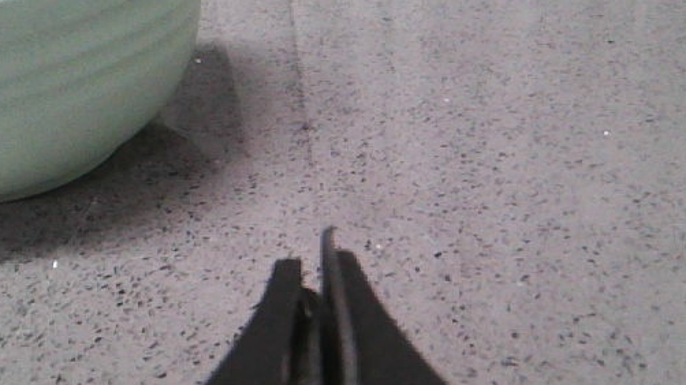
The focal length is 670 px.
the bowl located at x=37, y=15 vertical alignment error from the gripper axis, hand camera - Up: 2.9 centimeters.
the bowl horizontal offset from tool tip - Left: 8.5 centimeters.
